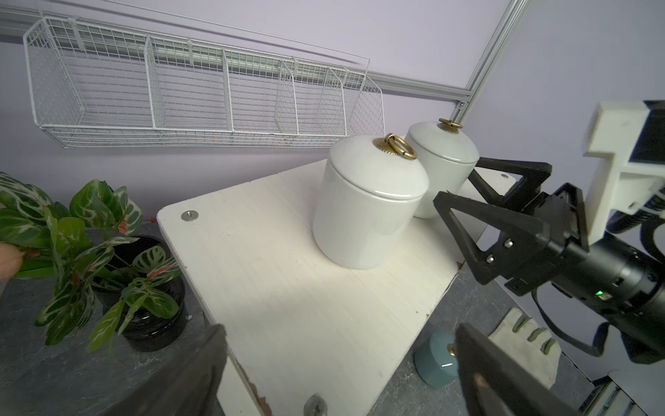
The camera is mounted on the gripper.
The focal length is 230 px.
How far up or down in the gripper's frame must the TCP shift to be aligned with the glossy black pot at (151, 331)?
The up/down offset of the glossy black pot at (151, 331) from the tool axis, in the gripper frame, is 9.8 inches down.
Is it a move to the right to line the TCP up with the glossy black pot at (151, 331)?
No
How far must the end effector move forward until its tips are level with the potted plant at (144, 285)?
The gripper's remaining advance to be level with the potted plant at (144, 285) is 4.9 inches.
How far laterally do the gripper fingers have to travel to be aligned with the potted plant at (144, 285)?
Taken left-right from the claw, the potted plant at (144, 285) is located 8.1 inches to the left.
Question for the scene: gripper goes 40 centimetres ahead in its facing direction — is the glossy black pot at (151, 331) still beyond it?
No
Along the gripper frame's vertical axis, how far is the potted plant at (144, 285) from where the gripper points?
For the arm to point straight at the potted plant at (144, 285), its up/down shift in gripper coordinates is 3.8 inches down.
